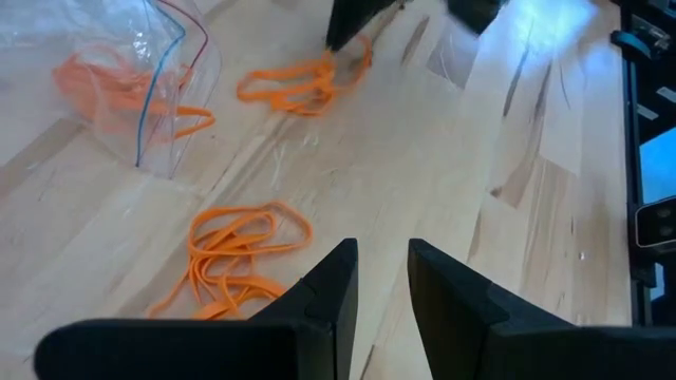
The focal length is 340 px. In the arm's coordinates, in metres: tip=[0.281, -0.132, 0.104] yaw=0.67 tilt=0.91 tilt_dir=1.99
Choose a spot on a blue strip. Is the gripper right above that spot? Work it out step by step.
Blue strip: pixel (174, 42)
Spot straight below the gripper: (302, 314)
Error right in the picture ≈ -0.114 m
Error up in the picture ≈ 0.193 m
Picture right, in the arm's axes = (cos(yaw), sin(yaw)) = (cos(0.67), sin(0.67)) = (0.784, 0.621)
Picture up, in the arm's axes = (-sin(yaw), cos(yaw)) = (-0.621, 0.784)
Move = error right × picture right + error up × picture up = -0.114 × (0.784, 0.621) + 0.193 × (-0.621, 0.784) = (-0.209, 0.081) m
Target = tip + move = (0.281, -0.132) + (-0.209, 0.081) = (0.072, -0.051) m
Distance to move = √((-0.209)² + 0.081²) = 0.224 m
Lined up (within 0.02 m)? 0.224 ≥ 0.02, so no
